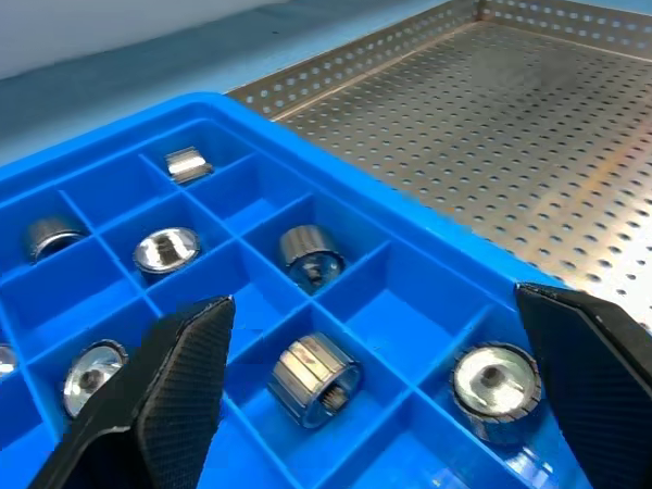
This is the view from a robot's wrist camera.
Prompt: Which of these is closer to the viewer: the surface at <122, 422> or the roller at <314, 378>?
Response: the surface at <122, 422>

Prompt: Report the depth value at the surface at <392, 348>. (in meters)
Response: 0.207 meters

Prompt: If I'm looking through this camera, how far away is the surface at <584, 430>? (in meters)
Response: 0.075 meters

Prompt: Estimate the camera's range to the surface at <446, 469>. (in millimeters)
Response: 169 millimeters

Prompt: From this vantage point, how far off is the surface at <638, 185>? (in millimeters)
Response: 319 millimeters

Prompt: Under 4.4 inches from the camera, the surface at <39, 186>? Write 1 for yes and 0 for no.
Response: 0

